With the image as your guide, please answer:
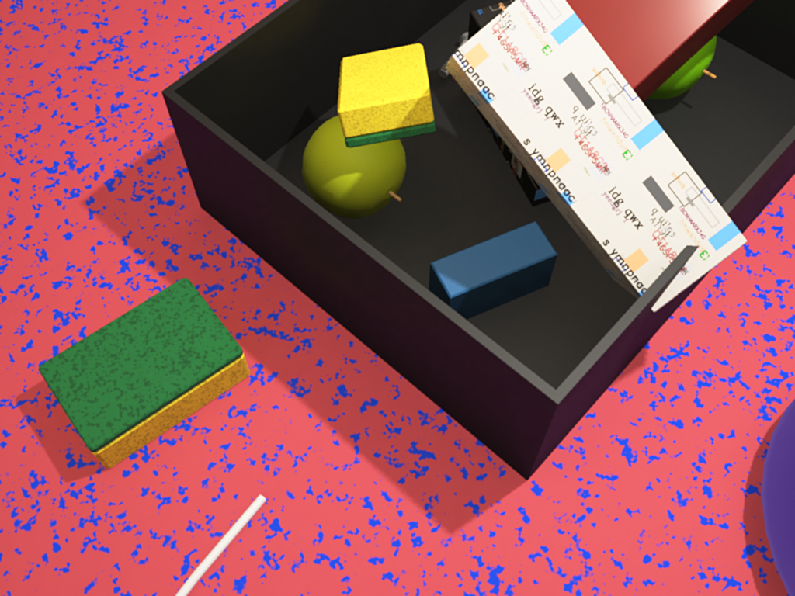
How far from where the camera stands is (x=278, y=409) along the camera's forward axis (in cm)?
55.6

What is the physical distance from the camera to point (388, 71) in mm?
562

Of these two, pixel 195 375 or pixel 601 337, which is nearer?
pixel 195 375

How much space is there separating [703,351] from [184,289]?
33.9 centimetres

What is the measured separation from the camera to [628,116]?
461 millimetres

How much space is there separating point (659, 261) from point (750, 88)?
0.940 ft

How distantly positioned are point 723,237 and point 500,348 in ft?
0.459

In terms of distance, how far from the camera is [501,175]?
25.32 inches

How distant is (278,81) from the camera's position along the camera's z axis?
1.980ft

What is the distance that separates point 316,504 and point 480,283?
168mm

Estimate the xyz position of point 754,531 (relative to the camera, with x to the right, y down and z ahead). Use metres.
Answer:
(0.210, 0.138, 0.517)

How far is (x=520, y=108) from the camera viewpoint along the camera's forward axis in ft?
1.512

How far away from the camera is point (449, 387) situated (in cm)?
51.9

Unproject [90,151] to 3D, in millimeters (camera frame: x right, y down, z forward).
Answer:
(-231, -110, 659)

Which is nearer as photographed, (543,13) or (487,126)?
(543,13)

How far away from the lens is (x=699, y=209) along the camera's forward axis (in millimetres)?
470

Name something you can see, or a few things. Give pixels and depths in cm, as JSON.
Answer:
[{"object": "block", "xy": [494, 271], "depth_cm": 55.5}]

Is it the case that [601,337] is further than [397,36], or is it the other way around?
[397,36]
